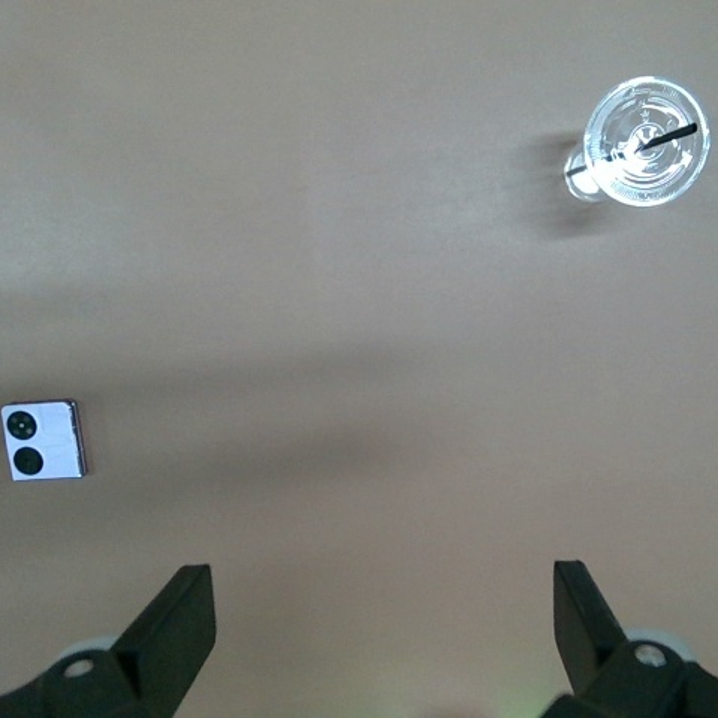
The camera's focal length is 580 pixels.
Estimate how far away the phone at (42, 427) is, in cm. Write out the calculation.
Real span ≈ 8.4 cm
Edges: (41, 401), (46, 477)
Span in the image = √((46 − 41)² + (477 − 401)²) = 76 px
Depth = focal length × real span / span in the image = 580 × 8.4 / 76 = 64.1 cm
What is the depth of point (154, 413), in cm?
62.9
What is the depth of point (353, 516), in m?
0.648
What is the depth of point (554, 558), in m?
0.655
